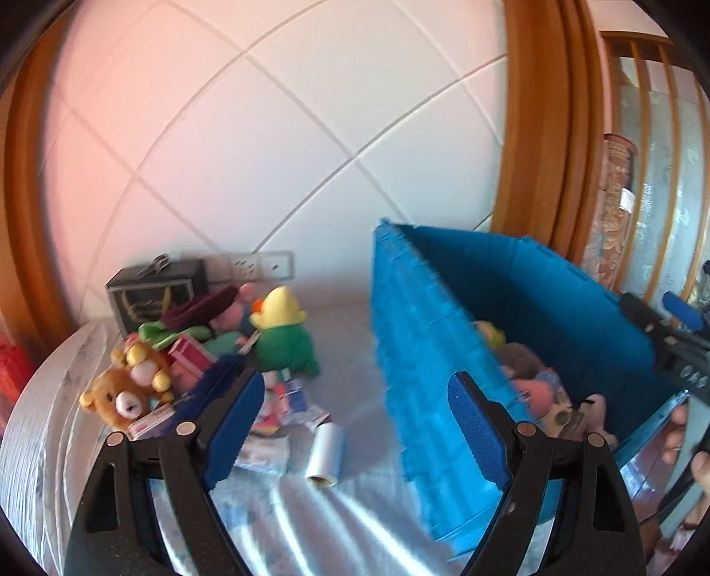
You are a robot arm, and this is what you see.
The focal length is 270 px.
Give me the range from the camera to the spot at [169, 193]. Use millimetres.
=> Roughly 534 mm from the viewpoint.
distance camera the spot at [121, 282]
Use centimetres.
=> It's about 48.4 cm away.
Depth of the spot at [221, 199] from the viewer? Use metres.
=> Estimated at 0.583 m.
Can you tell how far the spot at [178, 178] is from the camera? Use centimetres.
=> Maybe 52.4 cm.
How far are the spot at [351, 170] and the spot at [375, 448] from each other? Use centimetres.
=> Best guess: 61.0 cm.
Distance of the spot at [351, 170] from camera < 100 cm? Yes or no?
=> yes
